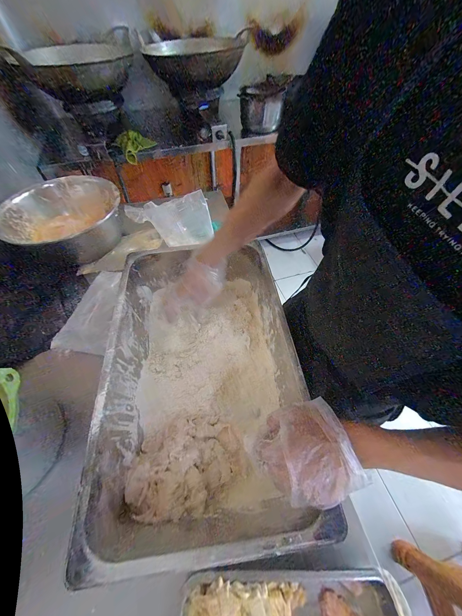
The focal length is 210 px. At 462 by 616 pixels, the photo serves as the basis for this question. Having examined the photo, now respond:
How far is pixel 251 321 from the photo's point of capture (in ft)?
1.725

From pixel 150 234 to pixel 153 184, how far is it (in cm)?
98.8

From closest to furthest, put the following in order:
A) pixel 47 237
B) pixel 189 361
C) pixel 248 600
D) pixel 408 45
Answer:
1. pixel 408 45
2. pixel 248 600
3. pixel 189 361
4. pixel 47 237

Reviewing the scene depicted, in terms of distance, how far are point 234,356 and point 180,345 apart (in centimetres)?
13.6

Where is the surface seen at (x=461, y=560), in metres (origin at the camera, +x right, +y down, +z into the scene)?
(0.897, 0.980, 0.828)

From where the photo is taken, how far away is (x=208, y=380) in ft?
1.566

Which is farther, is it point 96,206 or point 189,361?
point 96,206

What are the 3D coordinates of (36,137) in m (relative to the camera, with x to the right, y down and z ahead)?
(-0.831, -0.727, 0.909)

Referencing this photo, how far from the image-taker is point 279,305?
1.343ft

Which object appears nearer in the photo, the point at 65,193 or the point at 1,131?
the point at 65,193

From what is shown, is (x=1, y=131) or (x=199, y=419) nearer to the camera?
(x=199, y=419)

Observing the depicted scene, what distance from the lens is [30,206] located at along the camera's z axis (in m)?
0.707

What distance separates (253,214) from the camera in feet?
1.375

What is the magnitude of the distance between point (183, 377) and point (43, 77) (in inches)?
48.72

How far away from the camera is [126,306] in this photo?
44.0 cm

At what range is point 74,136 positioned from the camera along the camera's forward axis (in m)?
1.011

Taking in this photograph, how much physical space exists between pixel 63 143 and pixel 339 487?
59.27 inches

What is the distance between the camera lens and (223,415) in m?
0.442

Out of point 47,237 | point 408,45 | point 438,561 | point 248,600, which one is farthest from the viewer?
point 438,561

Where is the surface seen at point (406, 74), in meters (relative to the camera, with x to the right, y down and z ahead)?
(0.182, -0.241, 0.220)

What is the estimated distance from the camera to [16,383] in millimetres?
529

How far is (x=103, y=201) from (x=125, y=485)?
836mm

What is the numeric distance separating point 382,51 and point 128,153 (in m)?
1.224
